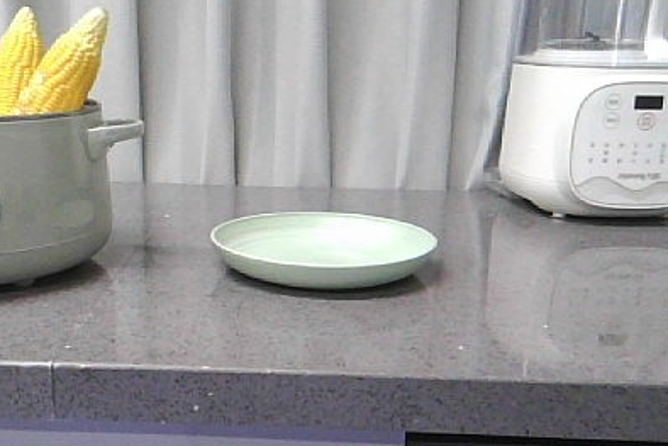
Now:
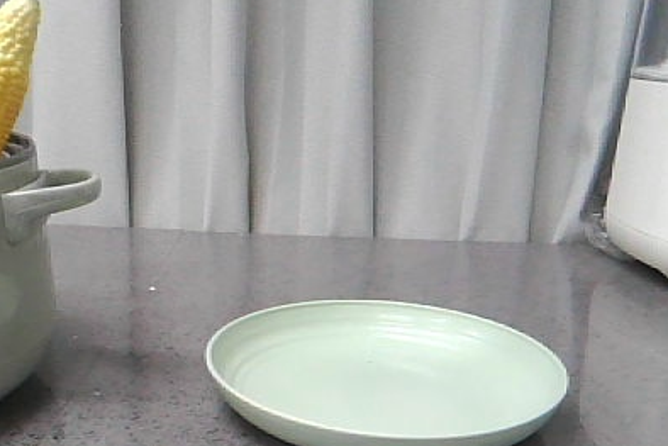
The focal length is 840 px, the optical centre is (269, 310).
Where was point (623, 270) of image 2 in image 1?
[512, 206]
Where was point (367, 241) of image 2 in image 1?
[325, 190]
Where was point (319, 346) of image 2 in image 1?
[284, 239]
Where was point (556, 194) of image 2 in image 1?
[467, 152]
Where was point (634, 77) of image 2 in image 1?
[514, 62]
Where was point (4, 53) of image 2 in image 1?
[88, 43]
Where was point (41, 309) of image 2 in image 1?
[107, 205]
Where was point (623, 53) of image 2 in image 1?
[510, 46]
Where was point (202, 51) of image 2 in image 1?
[198, 46]
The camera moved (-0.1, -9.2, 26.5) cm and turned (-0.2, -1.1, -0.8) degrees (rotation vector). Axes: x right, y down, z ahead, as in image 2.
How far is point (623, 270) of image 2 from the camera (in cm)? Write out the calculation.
Same point in image 1: (512, 206)
Lens distortion: small
With the camera's turn undone = (512, 206) rotated by (0.2, 1.1, 0.8) degrees = (531, 206)
Parallax in x = 531 - 623 = -92 px
Pixels from centre = 531 - 269 = 262 px
Depth = (focal length * move right - pixels from centre * move ahead) / parallax = (840 * (-0.1) - 262 * 26.5) / (-92) = (-84 - 6943) / (-92) = -7027 / (-92) = 76.4 cm
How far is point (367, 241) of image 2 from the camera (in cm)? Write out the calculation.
Same point in image 1: (325, 190)
Lens distortion: small
With the camera's turn undone = (325, 190) rotated by (0.2, 1.1, 0.8) degrees = (343, 188)
Parallax in y = 188 - 241 = -53 px
Pixels from centre = 188 - 310 = -122 px
Depth = (focal length * move down - pixels from centre * move ahead) / parallax = (840 * (-9.2) - (-122) * 26.5) / (-53) = (-7728 - (-3233)) / (-53) = -4495 / (-53) = 84.8 cm
